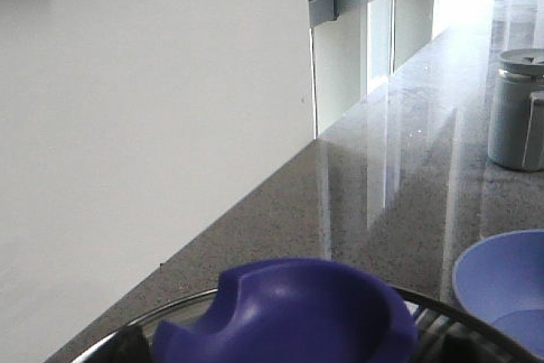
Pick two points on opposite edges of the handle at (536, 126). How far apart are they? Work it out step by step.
True span ≈ 9.0 cm
Edge pixels: (532, 169), (541, 91)
Span in pixels = √((541 − 532)² + (169 − 91)²) = 79 px
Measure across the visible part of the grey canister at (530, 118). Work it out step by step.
True span ≈ 14.2 cm
Edge pixels: (523, 169), (540, 48)
Span in pixels = √((540 − 523)² + (169 − 48)²) = 122 px
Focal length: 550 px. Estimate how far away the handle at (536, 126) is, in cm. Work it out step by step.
Distance = focal length × true span ÷ span in pixels = 550 × 9.0 ÷ 79 = 62.7 cm
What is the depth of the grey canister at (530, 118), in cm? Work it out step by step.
Distance = focal length × true span ÷ span in pixels = 550 × 14.2 ÷ 122 = 64.0 cm
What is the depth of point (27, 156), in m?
0.357
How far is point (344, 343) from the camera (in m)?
0.133
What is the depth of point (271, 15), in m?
0.613
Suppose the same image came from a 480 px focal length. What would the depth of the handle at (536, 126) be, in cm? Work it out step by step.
Distance = focal length × true span ÷ span in pixels = 480 × 9.0 ÷ 79 = 54.7 cm
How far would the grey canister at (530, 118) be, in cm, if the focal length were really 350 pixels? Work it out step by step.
Distance = focal length × true span ÷ span in pixels = 350 × 14.2 ÷ 122 = 40.7 cm
